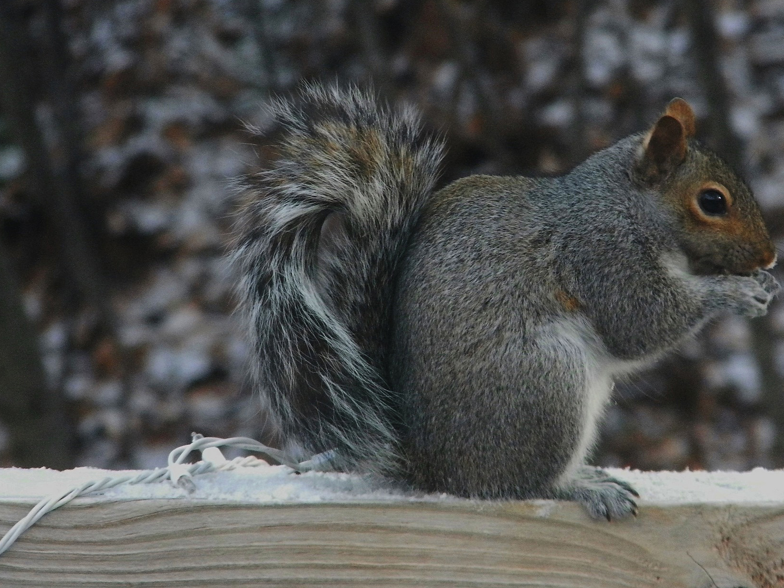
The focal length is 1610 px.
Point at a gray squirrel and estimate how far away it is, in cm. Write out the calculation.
Pixel: (479, 296)
Endpoints: (244, 303), (776, 285)
Size in the image = sqrt((776 - 244)**2 + (303 - 285)**2) = 532 px
Real size ~ 21.5 cm
Depth = focal length * real size / size in the image = 1610 * 21.5 / 532 = 65.1 cm
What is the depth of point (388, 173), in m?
0.649
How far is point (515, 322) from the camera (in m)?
0.639
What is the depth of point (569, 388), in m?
0.640
